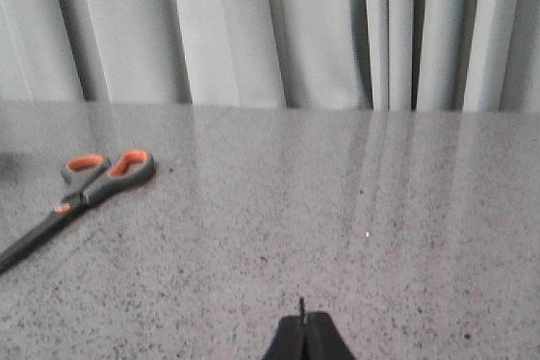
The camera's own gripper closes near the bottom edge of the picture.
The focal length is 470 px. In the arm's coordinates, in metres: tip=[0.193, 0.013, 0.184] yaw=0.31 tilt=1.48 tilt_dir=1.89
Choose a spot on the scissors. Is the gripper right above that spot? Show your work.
Scissors: at (90, 175)
Spot straight below the gripper: below the image
Error right in the image ≈ -0.180 m
Error up in the image ≈ 0.277 m
Image right, in the arm's axes = (cos(yaw), sin(yaw)) = (cos(0.31), sin(0.31)) = (0.952, 0.305)
Image up, in the arm's axes = (-sin(yaw), cos(yaw)) = (-0.305, 0.952)
Move = error right × image right + error up × image up = -0.180 × (0.952, 0.305) + 0.277 × (-0.305, 0.952) = (-0.256, 0.209) m
Target = tip + move = (0.193, 0.013) + (-0.256, 0.209) = (-0.063, 0.222) m
Length of the move = √((-0.256)² + 0.209²) = 0.330 m
Lined up (within 0.02 m)? 0.330 ≥ 0.02, so no
